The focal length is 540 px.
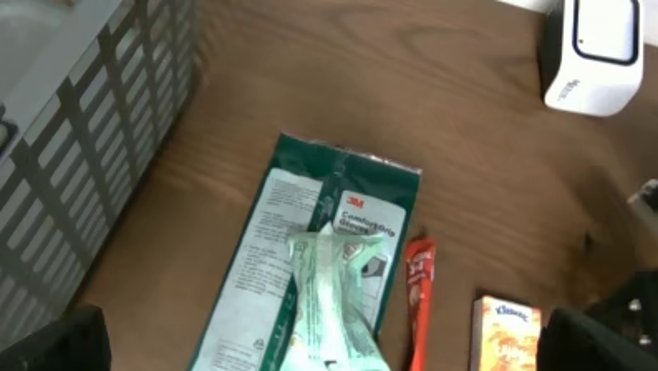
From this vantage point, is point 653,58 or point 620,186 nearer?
point 620,186

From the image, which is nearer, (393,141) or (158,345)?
(158,345)

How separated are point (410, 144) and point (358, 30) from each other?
0.154 meters

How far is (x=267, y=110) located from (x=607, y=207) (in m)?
0.354

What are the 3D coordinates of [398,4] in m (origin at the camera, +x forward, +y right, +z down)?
(0.630, 0.083, -0.217)

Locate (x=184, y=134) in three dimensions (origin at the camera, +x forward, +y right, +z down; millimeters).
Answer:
(512, -138, -49)

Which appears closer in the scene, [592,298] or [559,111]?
[592,298]

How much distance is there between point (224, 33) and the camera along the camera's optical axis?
0.573 meters

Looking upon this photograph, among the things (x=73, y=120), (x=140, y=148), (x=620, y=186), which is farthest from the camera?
(x=620, y=186)

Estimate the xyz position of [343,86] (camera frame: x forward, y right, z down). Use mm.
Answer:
(564, 16, -104)

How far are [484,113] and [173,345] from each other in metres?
0.382

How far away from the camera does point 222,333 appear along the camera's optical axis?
0.427 metres

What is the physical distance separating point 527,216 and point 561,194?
47mm

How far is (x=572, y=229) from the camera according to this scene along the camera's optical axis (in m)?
0.528

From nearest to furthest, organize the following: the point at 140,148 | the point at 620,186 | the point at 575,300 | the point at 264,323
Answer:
the point at 140,148 → the point at 264,323 → the point at 575,300 → the point at 620,186

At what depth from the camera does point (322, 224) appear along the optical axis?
475mm

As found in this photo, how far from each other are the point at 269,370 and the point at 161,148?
225 millimetres

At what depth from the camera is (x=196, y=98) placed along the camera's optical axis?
0.532m

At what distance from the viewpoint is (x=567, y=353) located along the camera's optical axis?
3.47 inches

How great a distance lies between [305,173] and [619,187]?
0.324m

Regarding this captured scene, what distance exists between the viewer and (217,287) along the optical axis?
455mm

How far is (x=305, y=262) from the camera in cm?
42.4

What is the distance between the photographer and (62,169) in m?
0.278
